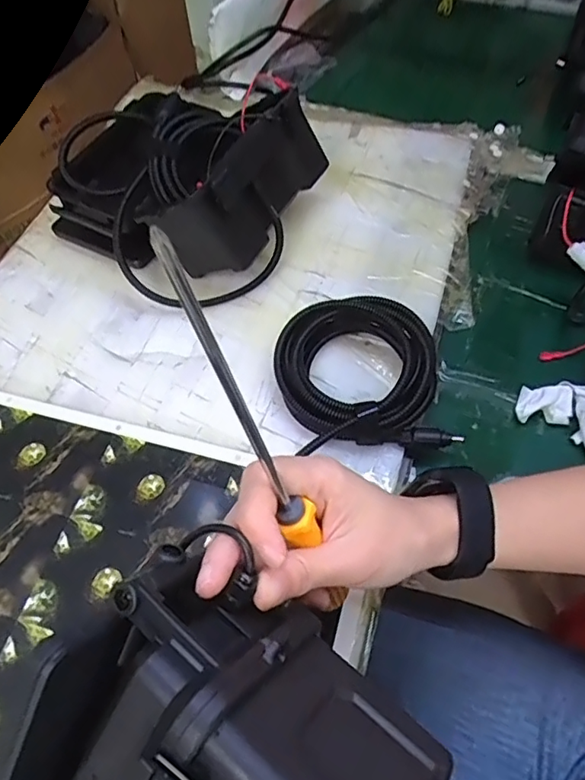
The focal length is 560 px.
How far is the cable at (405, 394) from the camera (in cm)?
44.4
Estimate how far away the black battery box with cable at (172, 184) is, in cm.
53.9
